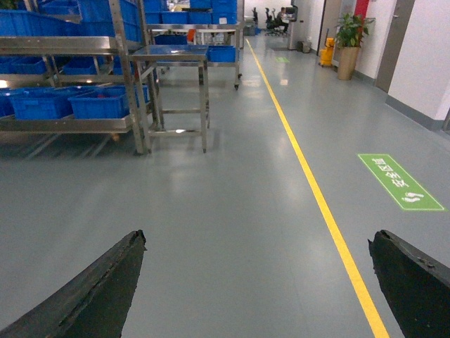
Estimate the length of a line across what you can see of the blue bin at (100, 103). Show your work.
Physical size ≈ 37.9 cm
Edges: (73, 107), (126, 101)
Size in pixels = √((126 − 73)² + (107 − 101)²) = 53 px
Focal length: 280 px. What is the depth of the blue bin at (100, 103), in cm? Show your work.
Distance from the camera = focal length × physical size / size in pixels = 280 × 37.9 / 53 = 200.2 cm
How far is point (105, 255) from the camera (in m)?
0.08
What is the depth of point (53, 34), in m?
2.06
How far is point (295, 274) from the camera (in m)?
1.31
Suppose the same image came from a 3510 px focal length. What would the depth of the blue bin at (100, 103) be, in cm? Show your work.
Distance from the camera = focal length × physical size / size in pixels = 3510 × 37.9 / 53 = 2510.0 cm
